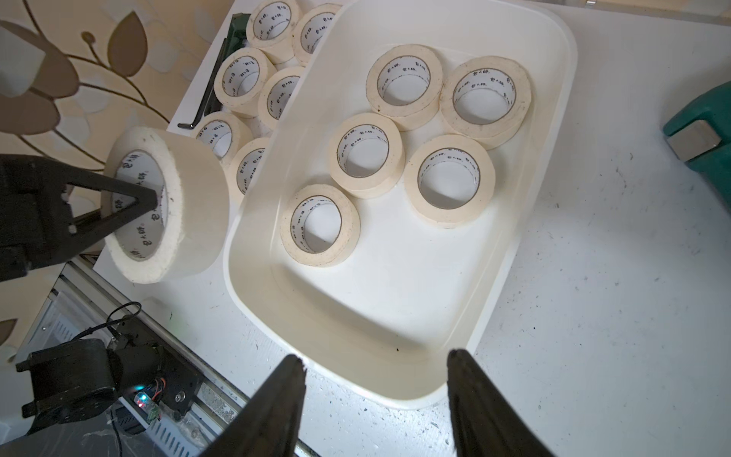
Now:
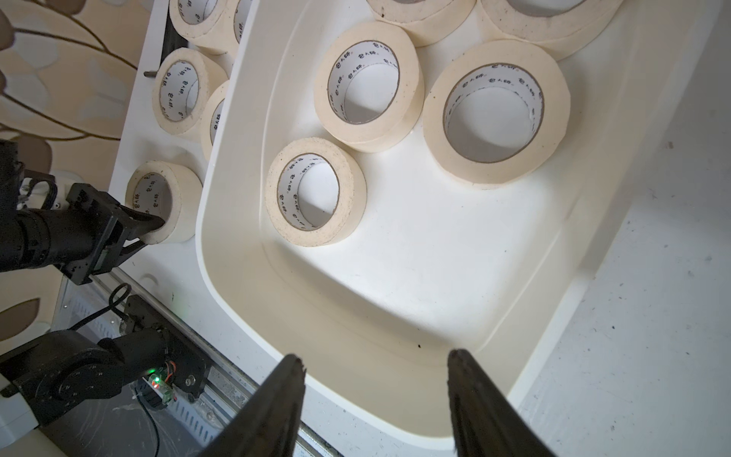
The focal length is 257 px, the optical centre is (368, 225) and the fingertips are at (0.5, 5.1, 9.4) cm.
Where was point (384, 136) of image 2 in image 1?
[376, 187]
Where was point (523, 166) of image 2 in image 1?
[469, 212]
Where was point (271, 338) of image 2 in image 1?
[280, 336]
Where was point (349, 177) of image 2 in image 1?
[349, 214]
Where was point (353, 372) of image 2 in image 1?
[346, 365]
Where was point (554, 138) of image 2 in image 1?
[487, 196]
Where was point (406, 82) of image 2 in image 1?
[393, 153]
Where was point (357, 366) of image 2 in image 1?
[349, 362]
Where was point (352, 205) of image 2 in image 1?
[350, 234]
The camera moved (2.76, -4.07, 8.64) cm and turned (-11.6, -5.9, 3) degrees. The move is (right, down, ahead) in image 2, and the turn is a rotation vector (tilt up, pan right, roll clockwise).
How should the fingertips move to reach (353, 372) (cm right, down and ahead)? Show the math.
Match in image 1: (346, 365)
Lens distortion: small
With the camera's turn undone = (346, 365) rotated by (11.6, 5.9, -3) degrees = (379, 303)
Parallax in y = 303 - 372 = -69 px
Pixels from centre = 303 - 225 = 78 px
Depth = (focal length * move down - pixels from centre * move ahead) / parallax = (257 * (-4.07) - 78 * 8.64) / (-69) = (-1045.99 - 673.92) / (-69) = -1719.91 / (-69) = 24.9 cm
Right of the camera ~ -1.5 cm
Down from the camera ~ 13.3 cm
From the fingertips = (right, down, depth) - fingertips = (-1.5, 13.3, 24.9) - (0.5, 5.1, 9.4) = (-2.0, 8.2, 15.5) cm
Between the fingers? no
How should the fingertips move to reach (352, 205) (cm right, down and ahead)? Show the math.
Match in image 1: (350, 234)
Lens distortion: small
With the camera's turn undone = (350, 234) rotated by (11.6, 5.9, -3) degrees = (376, 182)
Parallax in x = 376 - 352 = 24 px
Pixels from centre = 376 - 368 = 8 px
Depth = (focal length * move right - pixels from centre * move ahead) / parallax = (257 * 2.76 - 8 * 8.64) / 24 = (709.32 - 69.12) / 24 = 640.2 / 24 = 26.7 cm
Right of the camera ~ -1.7 cm
Down from the camera ~ -1.9 cm
From the fingertips = (right, down, depth) - fingertips = (-1.7, -1.9, 26.7) - (0.5, 5.1, 9.4) = (-2.2, -7.0, 17.3) cm
Between the fingers? no
